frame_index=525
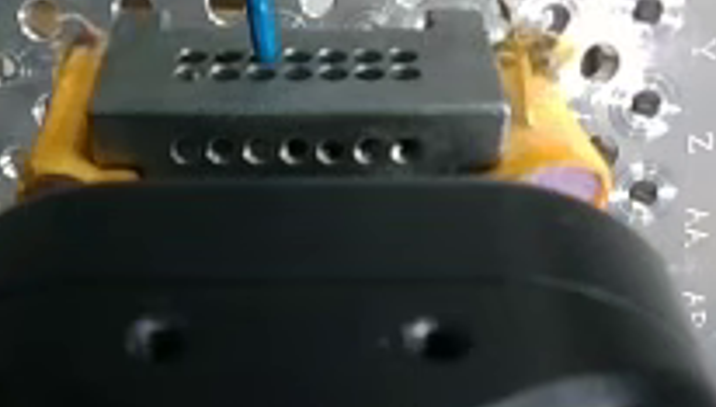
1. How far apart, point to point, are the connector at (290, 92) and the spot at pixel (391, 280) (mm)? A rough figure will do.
approximately 46 millimeters
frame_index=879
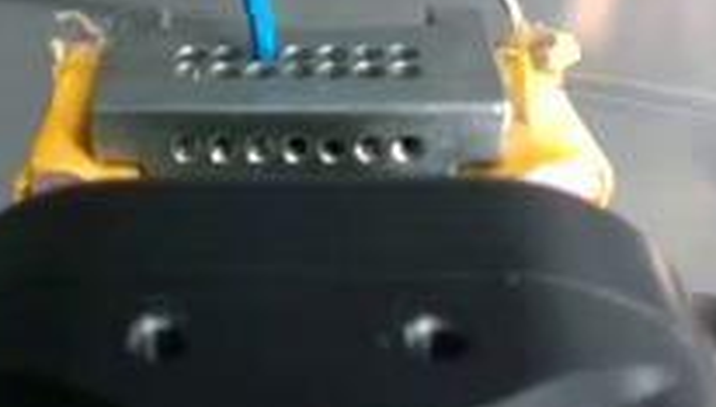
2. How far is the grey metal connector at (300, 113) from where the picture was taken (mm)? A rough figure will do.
approximately 142 millimeters
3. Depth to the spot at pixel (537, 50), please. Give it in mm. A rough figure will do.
approximately 167 millimeters
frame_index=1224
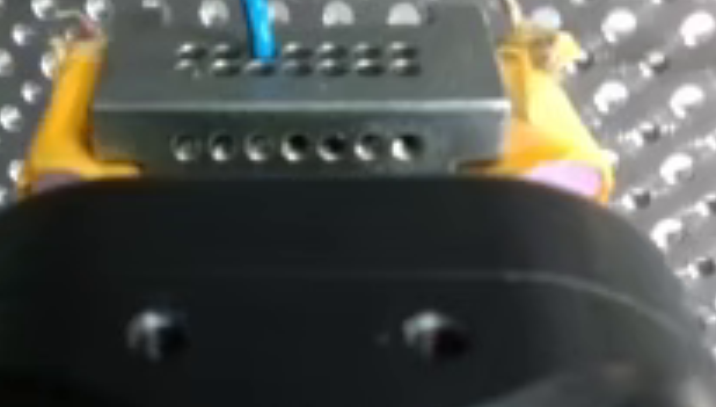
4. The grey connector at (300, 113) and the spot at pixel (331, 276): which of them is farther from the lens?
the grey connector at (300, 113)
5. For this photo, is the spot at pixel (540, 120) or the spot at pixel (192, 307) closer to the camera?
the spot at pixel (192, 307)
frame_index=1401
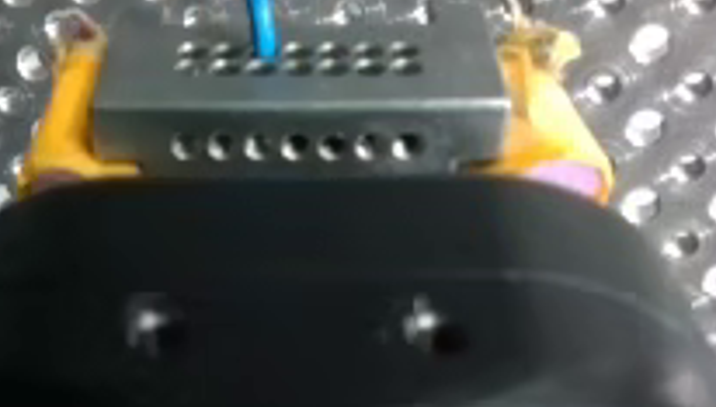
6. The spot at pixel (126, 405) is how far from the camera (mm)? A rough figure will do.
approximately 66 millimeters
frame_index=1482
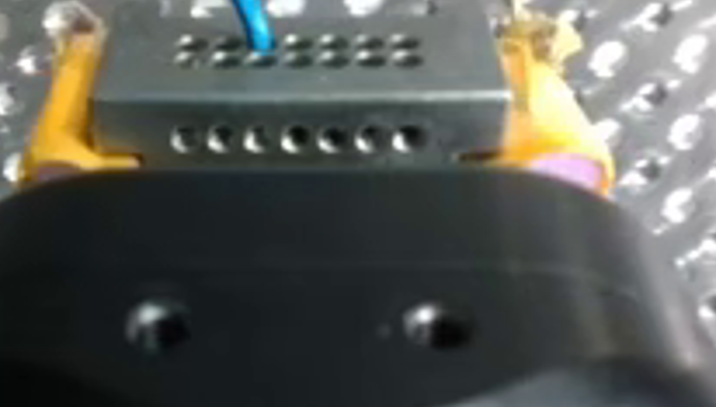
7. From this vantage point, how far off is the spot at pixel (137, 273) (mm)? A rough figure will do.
approximately 76 millimeters
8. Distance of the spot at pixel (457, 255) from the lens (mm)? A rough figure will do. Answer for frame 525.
approximately 85 millimeters
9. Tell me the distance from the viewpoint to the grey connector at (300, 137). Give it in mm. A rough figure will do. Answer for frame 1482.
approximately 126 millimeters
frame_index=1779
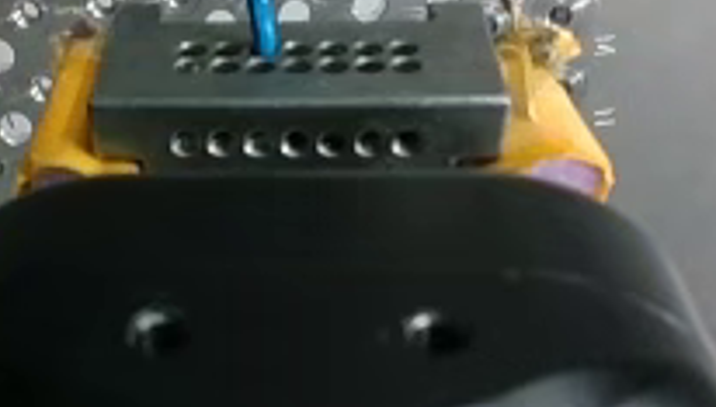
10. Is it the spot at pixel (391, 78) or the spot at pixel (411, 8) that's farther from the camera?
the spot at pixel (411, 8)
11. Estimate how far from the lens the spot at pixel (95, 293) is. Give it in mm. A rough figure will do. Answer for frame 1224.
approximately 79 millimeters
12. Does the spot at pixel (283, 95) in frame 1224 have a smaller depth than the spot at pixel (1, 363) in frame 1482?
no
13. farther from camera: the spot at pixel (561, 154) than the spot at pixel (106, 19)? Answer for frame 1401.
no
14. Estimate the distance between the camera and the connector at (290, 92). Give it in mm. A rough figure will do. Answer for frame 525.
approximately 122 millimeters
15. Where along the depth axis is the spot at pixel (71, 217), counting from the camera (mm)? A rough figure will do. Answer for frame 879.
approximately 105 millimeters
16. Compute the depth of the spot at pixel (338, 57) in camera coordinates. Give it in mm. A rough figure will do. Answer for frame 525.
approximately 130 millimeters
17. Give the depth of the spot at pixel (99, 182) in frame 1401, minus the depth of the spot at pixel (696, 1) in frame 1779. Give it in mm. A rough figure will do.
-209 millimeters
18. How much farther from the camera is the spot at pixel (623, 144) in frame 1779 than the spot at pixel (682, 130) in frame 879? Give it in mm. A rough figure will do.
94 millimeters
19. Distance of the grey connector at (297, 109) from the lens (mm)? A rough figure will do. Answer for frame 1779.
approximately 122 millimeters
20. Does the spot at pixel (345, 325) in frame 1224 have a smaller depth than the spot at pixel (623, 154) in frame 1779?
yes
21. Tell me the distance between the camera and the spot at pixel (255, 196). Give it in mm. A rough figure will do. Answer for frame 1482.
approximately 85 millimeters
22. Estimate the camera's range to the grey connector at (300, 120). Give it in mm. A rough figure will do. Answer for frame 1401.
approximately 123 millimeters
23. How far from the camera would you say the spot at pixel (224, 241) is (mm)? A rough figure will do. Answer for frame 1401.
approximately 80 millimeters
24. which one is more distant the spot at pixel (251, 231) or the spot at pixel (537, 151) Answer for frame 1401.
the spot at pixel (537, 151)
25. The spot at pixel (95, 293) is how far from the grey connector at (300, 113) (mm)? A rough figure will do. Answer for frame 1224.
approximately 46 millimeters
